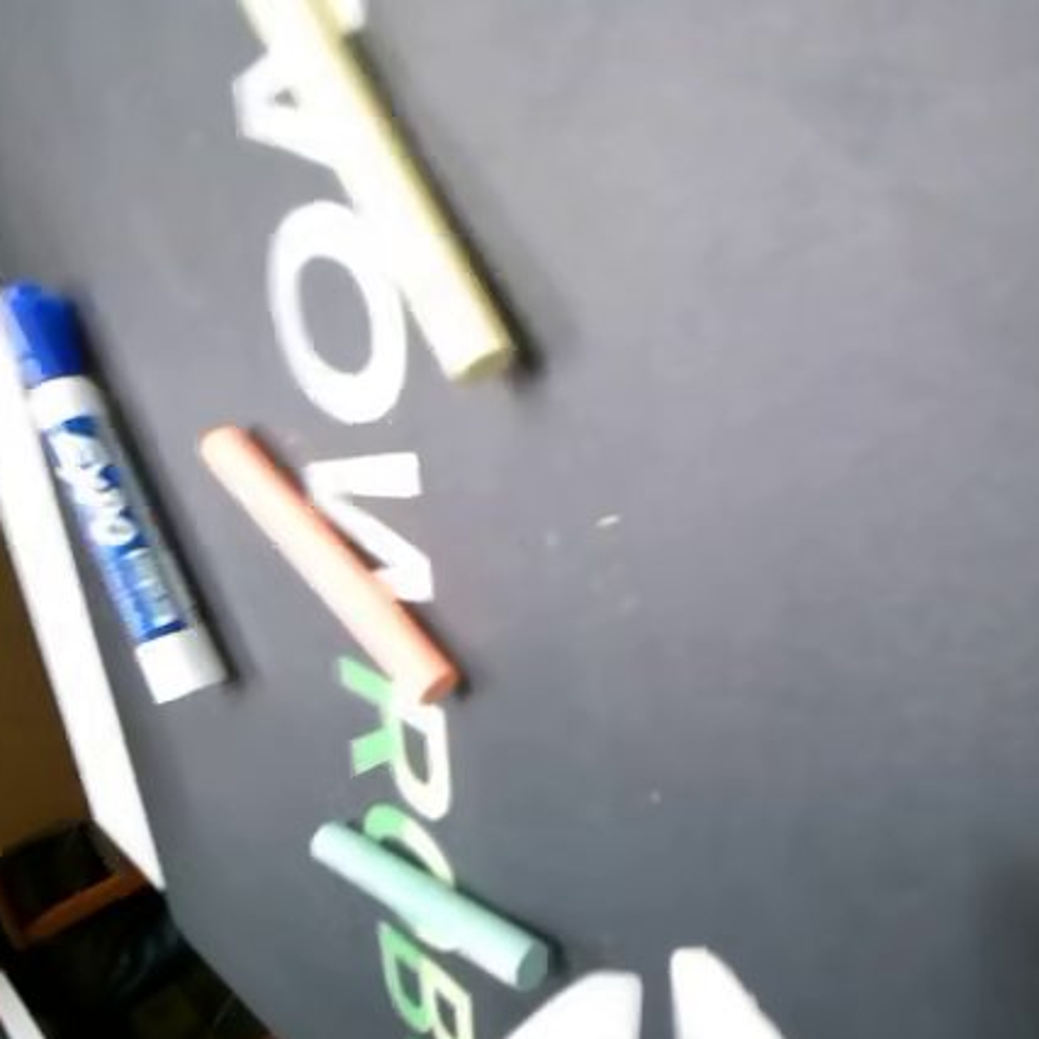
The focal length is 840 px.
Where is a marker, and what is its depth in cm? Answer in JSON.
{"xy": [105, 492], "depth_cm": 23.1}
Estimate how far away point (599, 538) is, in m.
0.131
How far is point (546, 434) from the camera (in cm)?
13.1
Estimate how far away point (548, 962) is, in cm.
18.0
